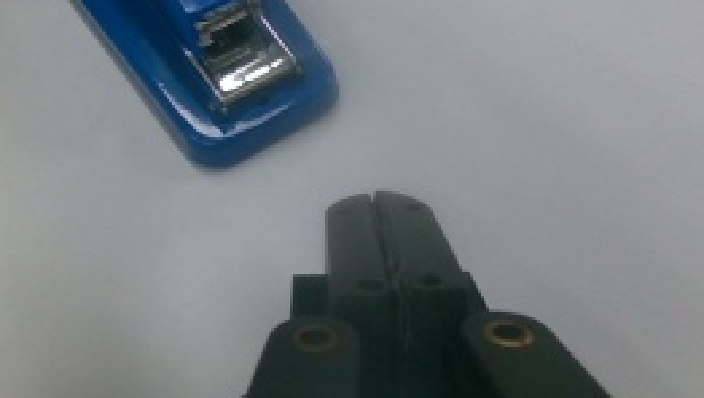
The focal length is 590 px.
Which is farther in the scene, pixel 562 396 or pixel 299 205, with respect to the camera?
pixel 299 205

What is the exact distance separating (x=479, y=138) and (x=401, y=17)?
0.168ft

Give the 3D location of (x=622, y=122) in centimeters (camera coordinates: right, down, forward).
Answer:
(8.2, -2.3, 18.1)

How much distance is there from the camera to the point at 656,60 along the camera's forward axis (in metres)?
0.193

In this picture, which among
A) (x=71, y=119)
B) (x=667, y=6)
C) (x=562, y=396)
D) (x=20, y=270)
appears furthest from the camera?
(x=667, y=6)

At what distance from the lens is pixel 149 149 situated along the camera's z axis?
0.540ft

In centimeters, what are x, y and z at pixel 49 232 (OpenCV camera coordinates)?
(-8.1, 0.9, 15.1)

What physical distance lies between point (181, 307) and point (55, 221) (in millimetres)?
43

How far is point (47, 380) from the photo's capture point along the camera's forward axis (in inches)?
5.28

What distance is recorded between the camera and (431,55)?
0.188m

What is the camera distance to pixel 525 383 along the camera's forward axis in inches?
2.48

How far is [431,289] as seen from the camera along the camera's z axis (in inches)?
3.11

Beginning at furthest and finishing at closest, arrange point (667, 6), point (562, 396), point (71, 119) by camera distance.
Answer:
point (667, 6), point (71, 119), point (562, 396)

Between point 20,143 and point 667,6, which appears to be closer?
point 20,143

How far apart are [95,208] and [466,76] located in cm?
11.7

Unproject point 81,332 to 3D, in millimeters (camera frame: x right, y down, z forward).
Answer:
(-67, 33, 140)

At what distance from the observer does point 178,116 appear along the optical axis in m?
0.158

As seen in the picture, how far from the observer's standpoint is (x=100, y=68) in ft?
0.579

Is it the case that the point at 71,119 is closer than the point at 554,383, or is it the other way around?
the point at 554,383

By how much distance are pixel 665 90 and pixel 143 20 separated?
0.162 metres

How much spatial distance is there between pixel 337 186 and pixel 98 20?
3.55 inches

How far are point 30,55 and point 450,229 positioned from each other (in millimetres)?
138

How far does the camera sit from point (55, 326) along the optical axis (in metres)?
0.140
